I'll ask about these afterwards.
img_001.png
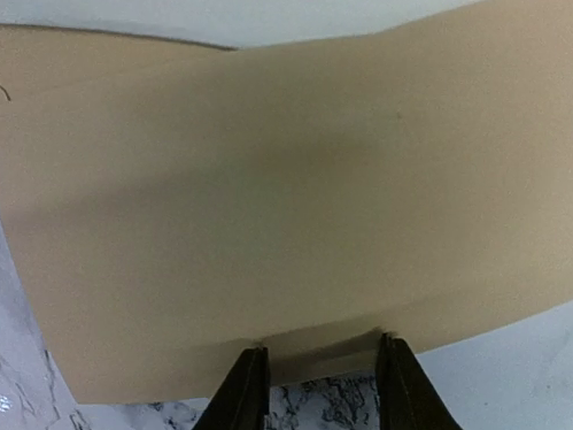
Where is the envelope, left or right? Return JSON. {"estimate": "right"}
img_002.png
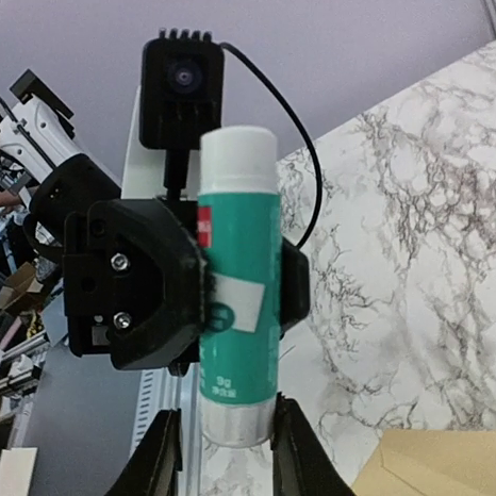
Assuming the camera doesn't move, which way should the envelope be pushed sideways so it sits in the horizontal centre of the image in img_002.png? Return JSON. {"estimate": "left"}
